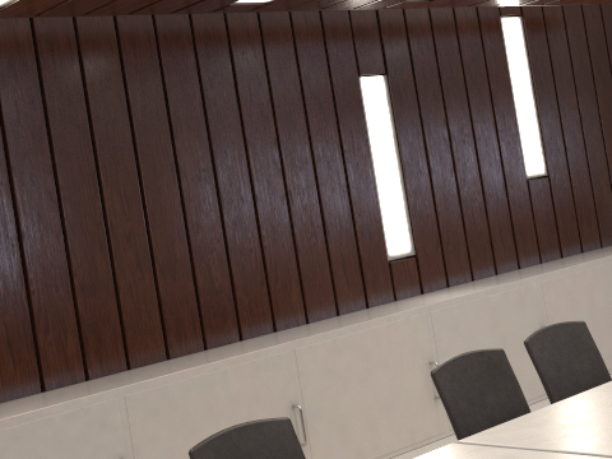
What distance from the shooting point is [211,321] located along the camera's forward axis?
5614mm

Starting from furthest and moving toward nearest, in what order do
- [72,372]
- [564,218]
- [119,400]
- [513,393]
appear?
[564,218], [72,372], [119,400], [513,393]

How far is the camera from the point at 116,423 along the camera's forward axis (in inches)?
188

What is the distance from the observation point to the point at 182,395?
4.99 m

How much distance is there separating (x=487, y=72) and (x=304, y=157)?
1.66 m

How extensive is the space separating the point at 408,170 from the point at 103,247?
206 cm

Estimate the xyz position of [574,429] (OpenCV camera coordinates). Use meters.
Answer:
(0.78, 0.58, 3.32)

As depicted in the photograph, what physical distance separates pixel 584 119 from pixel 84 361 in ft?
13.4

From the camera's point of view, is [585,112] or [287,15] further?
[585,112]

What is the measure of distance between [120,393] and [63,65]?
154 centimetres

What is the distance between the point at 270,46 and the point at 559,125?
7.96 feet

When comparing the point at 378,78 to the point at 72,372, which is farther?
the point at 378,78

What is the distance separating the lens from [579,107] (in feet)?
25.2

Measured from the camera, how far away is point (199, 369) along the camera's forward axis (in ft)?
16.6

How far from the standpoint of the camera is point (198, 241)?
5603 mm

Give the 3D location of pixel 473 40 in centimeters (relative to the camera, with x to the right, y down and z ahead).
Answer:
(105, -119, 703)

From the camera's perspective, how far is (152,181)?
17.9 ft

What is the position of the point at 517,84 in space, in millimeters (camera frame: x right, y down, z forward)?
(1365, -937, 7283)

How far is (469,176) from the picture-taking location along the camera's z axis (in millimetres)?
6904

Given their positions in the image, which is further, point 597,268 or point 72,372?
point 597,268

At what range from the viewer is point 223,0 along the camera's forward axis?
4.86 meters

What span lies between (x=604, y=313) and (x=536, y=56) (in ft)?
5.69

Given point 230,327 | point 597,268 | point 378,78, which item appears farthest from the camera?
point 597,268
